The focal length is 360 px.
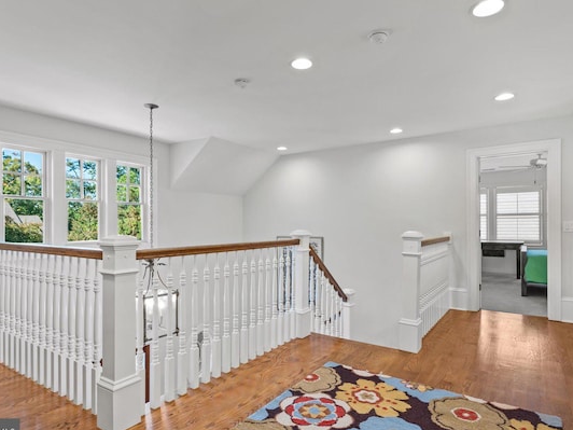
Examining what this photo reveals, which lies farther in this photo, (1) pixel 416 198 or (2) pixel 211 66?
(1) pixel 416 198

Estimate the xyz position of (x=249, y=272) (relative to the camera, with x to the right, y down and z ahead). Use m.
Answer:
(-0.31, 0.48, 3.00)

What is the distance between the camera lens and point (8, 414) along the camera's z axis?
7.36 ft

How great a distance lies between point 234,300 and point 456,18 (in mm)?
2516

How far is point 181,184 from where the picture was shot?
6.04 meters

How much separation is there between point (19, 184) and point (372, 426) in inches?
181

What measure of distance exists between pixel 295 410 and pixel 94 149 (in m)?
4.34

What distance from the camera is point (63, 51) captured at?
273 cm

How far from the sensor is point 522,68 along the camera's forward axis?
298 cm

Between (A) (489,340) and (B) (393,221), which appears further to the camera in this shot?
(B) (393,221)

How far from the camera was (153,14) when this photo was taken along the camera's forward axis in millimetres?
2252

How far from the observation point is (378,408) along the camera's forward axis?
7.42 ft

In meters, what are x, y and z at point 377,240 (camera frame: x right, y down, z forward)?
(1.48, 0.42, 5.81)

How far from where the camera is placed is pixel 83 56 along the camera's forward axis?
2.82 m

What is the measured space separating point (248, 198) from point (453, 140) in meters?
3.97

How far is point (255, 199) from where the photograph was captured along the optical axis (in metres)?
7.22

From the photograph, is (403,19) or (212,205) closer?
(403,19)

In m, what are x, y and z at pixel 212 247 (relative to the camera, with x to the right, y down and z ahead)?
(-0.53, 0.23, 2.56)

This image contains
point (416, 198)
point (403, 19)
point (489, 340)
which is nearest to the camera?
point (403, 19)

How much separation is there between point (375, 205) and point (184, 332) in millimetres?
4104

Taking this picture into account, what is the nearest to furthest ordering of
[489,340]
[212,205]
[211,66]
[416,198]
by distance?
[211,66]
[489,340]
[416,198]
[212,205]

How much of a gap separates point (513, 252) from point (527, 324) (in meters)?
4.65

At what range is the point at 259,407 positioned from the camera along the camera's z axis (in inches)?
90.0
